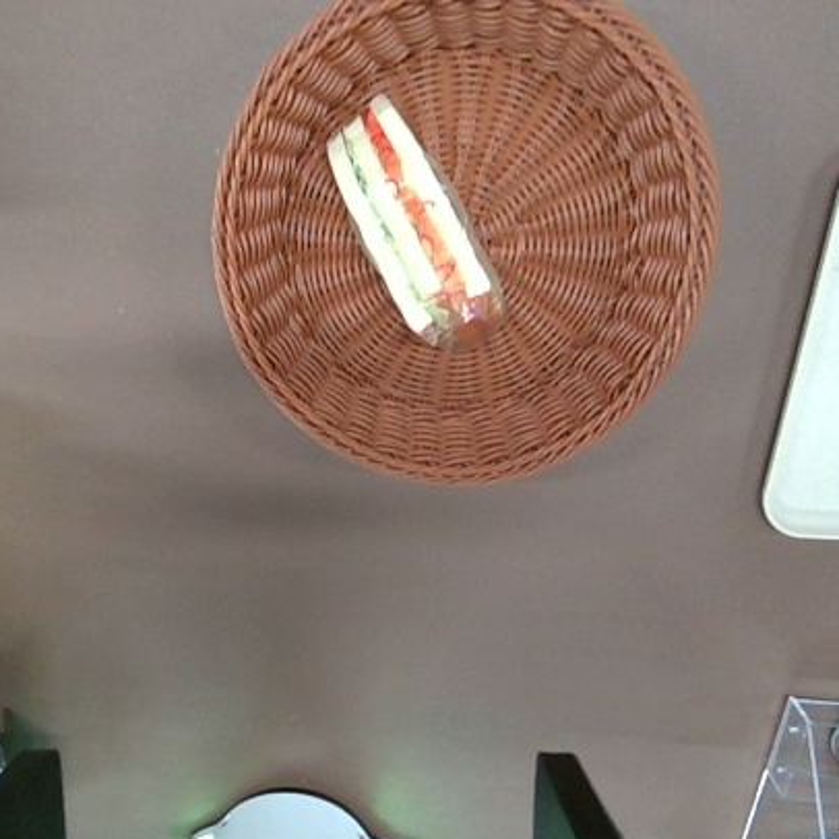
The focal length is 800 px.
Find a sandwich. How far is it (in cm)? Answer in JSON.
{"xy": [416, 220], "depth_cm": 41.9}
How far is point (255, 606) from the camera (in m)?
0.641
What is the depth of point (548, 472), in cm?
57.7
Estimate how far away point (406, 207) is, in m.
0.423
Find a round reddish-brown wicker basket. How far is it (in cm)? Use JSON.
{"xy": [608, 311], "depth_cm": 51.4}
